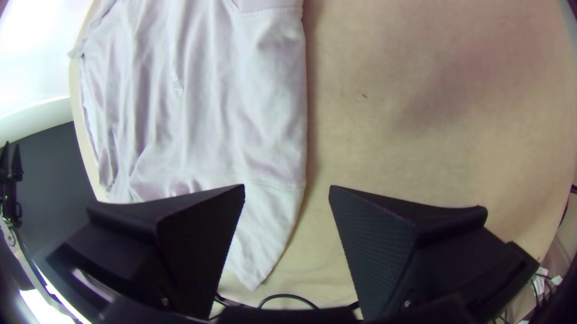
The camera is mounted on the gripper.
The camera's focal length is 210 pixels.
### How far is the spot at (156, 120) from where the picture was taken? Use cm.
Approx. 21.5 centimetres.

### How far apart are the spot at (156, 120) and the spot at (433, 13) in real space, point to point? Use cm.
Approx. 29.3 centimetres.

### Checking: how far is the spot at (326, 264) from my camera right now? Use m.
Approx. 0.176 metres.

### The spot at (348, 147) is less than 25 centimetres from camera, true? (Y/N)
Y.

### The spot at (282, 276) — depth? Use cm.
Approx. 20.5 centimetres.

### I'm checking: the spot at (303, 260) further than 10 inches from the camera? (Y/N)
N.

